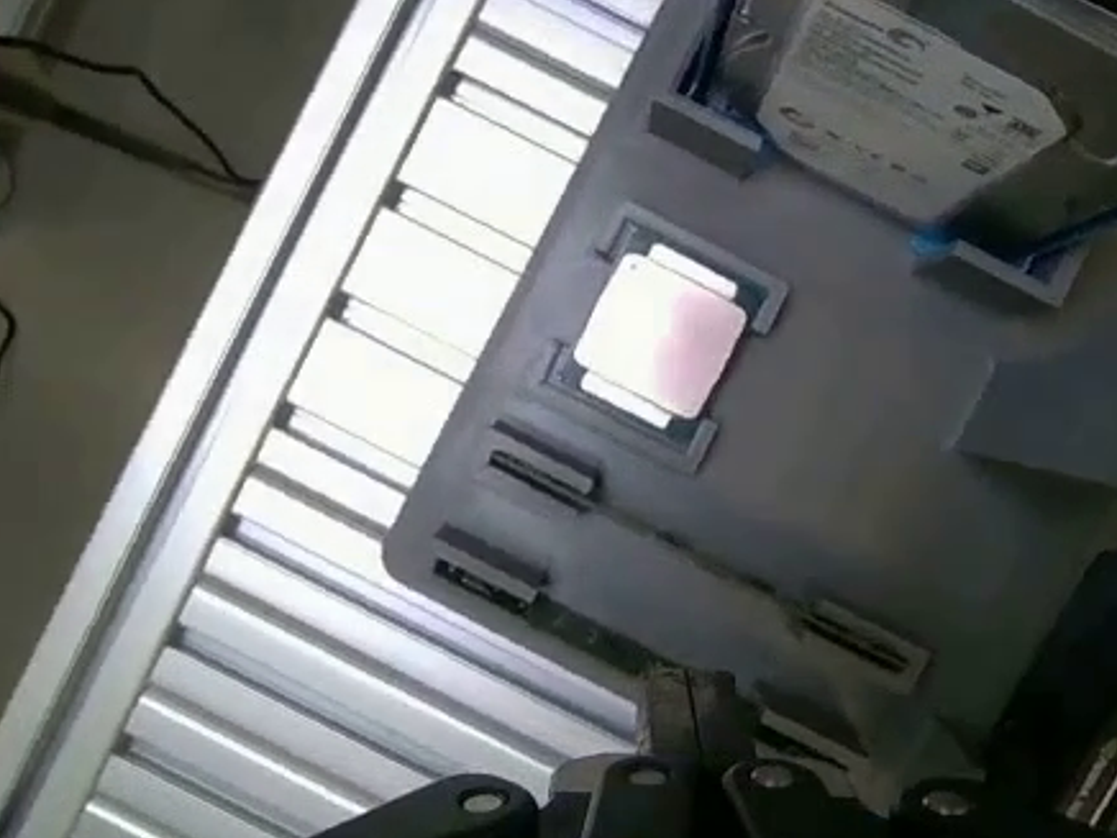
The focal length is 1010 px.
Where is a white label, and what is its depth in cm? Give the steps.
Location: (877, 103)
Edge pixels: (785, 51), (1008, 172)
Size in pixels = √((1008 − 785)² + (172 − 51)²) = 254 px
Real size ≈ 5.9 cm
Distance = focal length × real size / size in pixels = 1010 × 5.9 / 254 = 23.5 cm
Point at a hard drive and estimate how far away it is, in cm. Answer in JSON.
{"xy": [1018, 78], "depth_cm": 19.1}
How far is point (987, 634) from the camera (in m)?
0.311
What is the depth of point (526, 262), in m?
0.324
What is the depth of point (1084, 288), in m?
0.311
